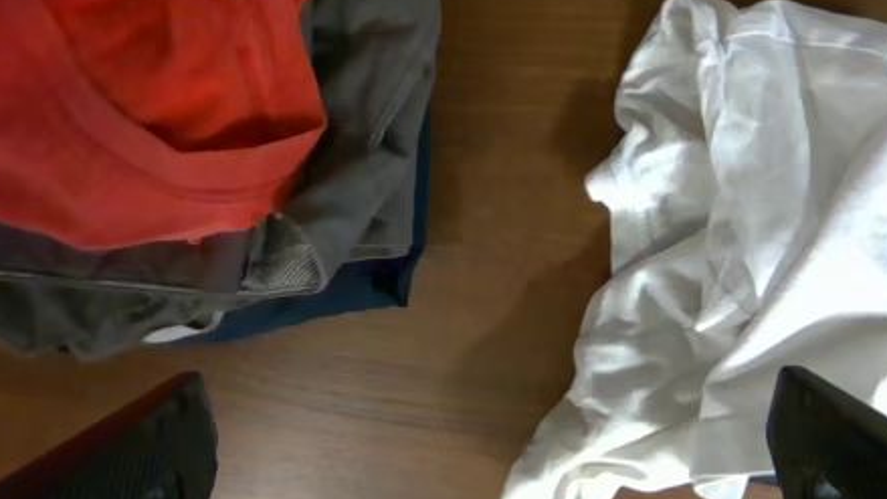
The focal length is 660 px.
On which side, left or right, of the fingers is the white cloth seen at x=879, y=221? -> right
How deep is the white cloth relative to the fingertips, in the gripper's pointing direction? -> approximately 14.5 cm
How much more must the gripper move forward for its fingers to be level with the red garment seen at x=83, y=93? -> approximately 16.0 cm
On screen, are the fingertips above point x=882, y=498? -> yes
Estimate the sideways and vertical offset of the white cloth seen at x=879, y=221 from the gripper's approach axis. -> 14.7 cm to the right and 5.4 cm down
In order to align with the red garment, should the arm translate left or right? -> left
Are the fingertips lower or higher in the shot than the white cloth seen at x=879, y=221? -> lower
